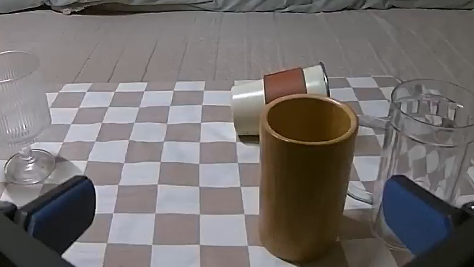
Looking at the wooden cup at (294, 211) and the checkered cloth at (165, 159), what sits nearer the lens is the wooden cup.
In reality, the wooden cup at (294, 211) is 6.4 centimetres wide.
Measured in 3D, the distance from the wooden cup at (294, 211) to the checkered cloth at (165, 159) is 18.6 centimetres.
